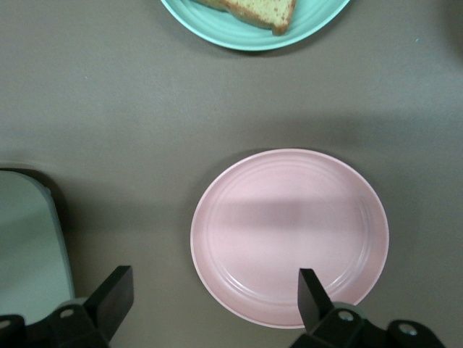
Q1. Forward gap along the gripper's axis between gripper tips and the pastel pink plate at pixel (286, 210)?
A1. about 13.7 centimeters

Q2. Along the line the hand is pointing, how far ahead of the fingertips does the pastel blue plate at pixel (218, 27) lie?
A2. about 10.8 centimeters

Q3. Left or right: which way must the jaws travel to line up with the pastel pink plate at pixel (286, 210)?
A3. right

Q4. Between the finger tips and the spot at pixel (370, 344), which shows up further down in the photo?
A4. the spot at pixel (370, 344)

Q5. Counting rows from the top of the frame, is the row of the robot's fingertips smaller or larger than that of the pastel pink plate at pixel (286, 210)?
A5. larger

